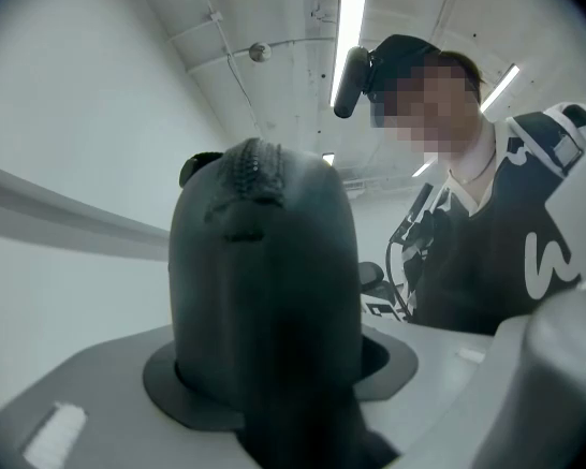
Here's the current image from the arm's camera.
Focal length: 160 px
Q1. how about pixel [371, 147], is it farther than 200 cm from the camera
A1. yep

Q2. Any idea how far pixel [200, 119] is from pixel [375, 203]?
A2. ~472 cm

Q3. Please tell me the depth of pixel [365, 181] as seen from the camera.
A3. ~452 cm

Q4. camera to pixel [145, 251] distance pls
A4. ~74 cm

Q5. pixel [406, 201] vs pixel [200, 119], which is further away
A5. pixel [406, 201]

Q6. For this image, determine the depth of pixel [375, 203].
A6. ~455 cm

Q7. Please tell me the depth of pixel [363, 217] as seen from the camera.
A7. ~446 cm

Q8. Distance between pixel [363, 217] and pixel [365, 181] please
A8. ~109 cm

